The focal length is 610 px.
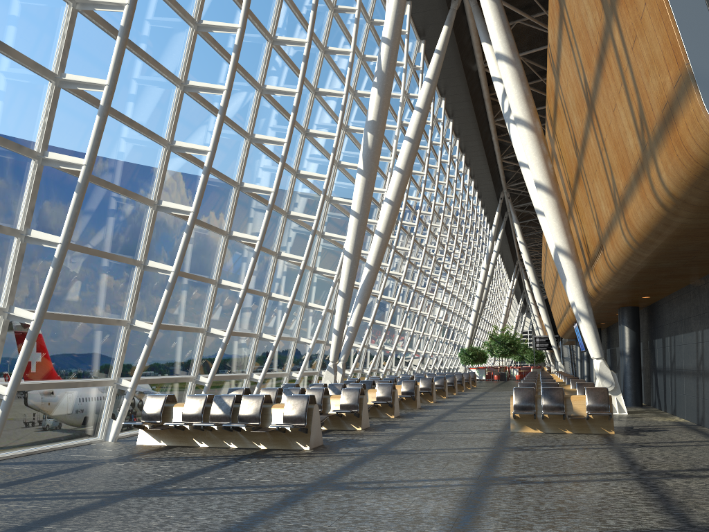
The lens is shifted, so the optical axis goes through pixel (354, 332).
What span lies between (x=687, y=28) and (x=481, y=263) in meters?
53.3

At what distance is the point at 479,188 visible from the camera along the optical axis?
44.4 metres

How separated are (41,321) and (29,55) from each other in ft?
11.6

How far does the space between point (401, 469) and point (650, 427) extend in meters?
7.16

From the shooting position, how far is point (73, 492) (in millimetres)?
6674

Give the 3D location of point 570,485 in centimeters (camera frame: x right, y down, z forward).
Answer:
(238, 169, 675)

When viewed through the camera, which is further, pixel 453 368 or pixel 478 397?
pixel 453 368

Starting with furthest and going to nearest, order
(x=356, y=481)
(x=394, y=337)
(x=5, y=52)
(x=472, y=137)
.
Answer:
(x=472, y=137), (x=394, y=337), (x=5, y=52), (x=356, y=481)

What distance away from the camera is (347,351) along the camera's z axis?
18.9 m

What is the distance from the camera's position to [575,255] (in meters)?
15.6

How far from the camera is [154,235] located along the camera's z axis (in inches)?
450

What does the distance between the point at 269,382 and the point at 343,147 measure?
7.66m

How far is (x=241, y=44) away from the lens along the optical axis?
1083cm

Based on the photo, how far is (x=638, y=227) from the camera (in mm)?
8857

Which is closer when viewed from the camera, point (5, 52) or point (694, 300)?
point (5, 52)

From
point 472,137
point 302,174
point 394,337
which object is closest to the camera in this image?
point 302,174

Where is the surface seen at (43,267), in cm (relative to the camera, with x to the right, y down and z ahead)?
(-466, -97, 915)

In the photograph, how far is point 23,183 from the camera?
849 cm

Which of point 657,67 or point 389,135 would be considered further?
point 389,135

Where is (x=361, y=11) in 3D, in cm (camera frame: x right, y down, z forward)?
(22, -953, 1815)

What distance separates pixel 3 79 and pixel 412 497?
7.30m

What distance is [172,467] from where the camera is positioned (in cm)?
821

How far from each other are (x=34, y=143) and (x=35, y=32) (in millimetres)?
1419
